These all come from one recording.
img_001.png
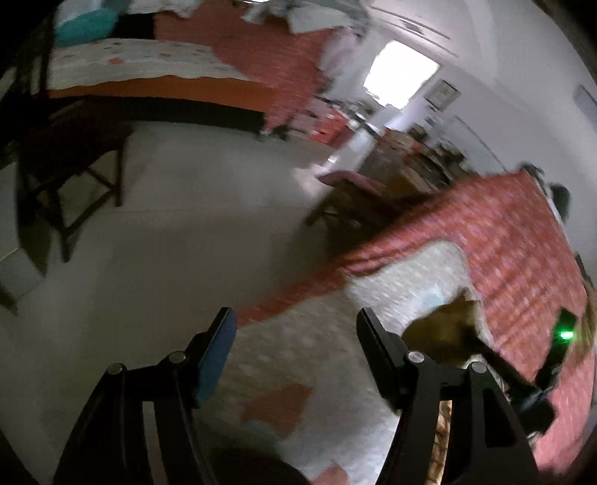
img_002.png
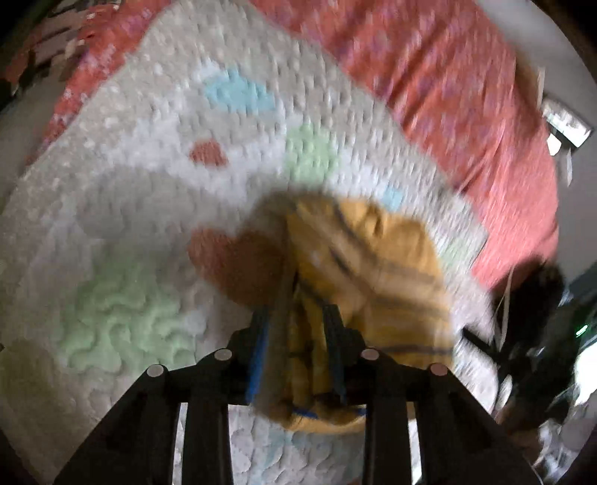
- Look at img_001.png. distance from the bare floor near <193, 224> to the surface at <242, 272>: 26.1cm.
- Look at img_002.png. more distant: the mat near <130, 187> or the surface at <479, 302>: The surface at <479, 302>.
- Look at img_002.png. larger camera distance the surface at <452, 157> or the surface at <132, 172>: The surface at <452, 157>.
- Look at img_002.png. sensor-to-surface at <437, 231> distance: 47.1cm.
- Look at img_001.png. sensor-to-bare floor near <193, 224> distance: 80.0cm.
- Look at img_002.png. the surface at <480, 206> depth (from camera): 44.2cm.
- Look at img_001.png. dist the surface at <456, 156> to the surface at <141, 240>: 484.1cm.
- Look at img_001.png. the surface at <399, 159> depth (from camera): 115.5cm.
